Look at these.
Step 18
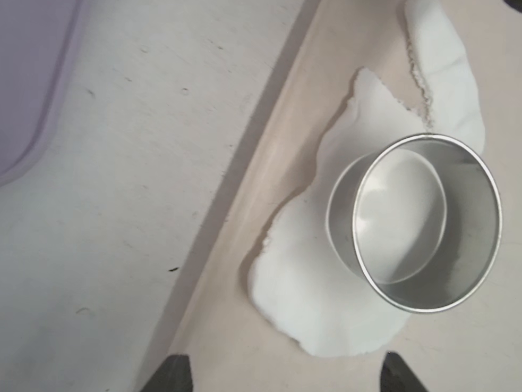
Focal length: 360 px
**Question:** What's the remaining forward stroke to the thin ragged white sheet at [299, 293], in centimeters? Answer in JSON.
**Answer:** {"estimate_cm": 6.7}

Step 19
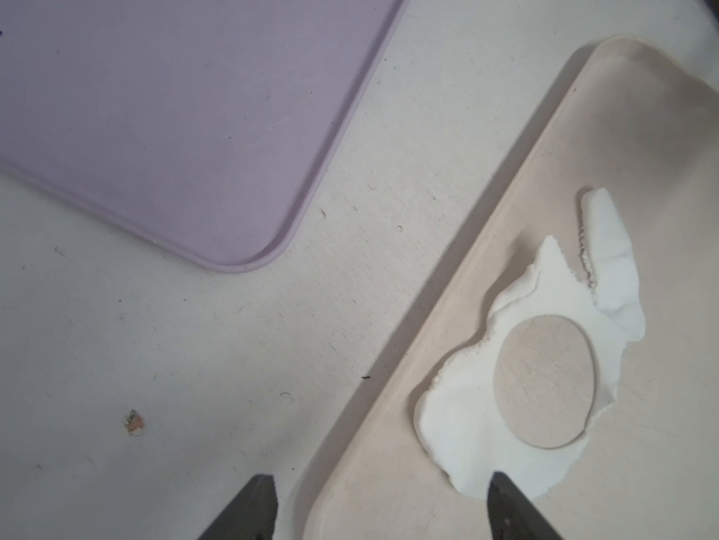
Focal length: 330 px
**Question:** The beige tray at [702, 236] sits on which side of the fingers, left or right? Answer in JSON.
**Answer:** {"estimate": "right"}

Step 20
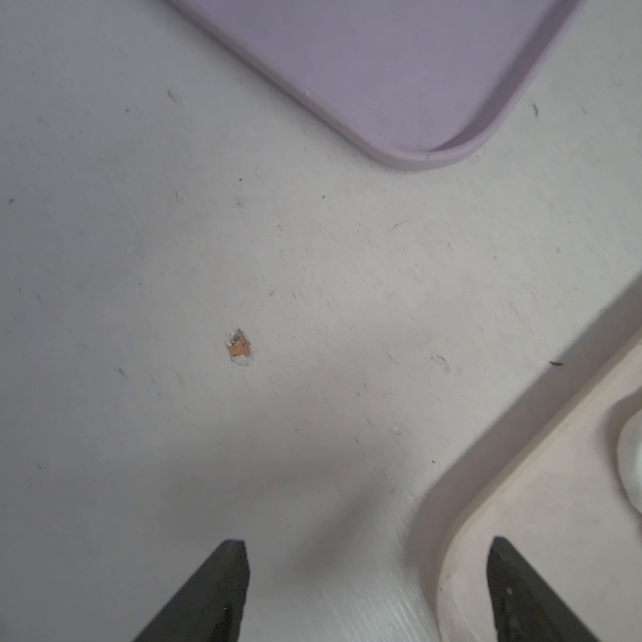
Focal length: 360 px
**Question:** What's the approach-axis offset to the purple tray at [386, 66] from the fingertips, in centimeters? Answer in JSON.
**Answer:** {"estimate_cm": 10.1}

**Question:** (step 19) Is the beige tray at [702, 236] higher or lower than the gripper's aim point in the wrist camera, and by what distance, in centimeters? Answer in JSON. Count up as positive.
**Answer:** {"up_cm": 1.5}

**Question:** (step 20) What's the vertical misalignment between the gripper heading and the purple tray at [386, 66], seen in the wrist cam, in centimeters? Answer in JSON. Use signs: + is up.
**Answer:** {"up_cm": 11.0}

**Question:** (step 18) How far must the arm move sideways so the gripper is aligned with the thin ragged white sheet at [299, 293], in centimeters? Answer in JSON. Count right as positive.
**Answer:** {"right_cm": 2.7}

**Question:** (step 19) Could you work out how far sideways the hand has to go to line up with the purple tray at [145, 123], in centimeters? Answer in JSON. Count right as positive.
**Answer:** {"right_cm": -11.7}

